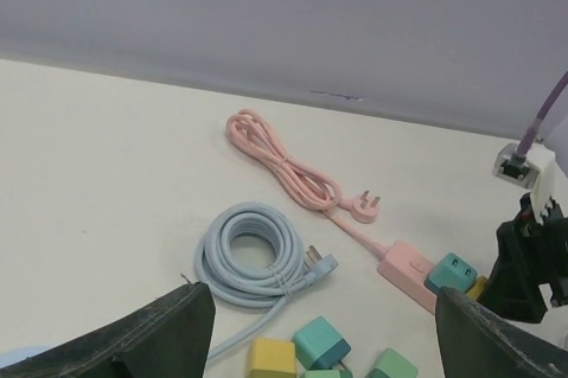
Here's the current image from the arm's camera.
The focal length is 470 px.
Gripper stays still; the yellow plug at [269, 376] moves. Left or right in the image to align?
right
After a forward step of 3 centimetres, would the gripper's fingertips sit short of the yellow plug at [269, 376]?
Yes.
